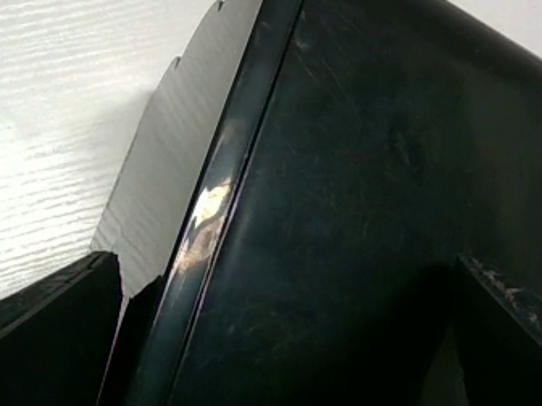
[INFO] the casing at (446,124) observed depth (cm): 14.8
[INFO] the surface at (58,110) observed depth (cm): 29.8
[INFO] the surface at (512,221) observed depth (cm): 15.2
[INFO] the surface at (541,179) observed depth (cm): 15.8
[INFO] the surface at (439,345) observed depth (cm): 13.7
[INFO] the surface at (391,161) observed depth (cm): 14.0
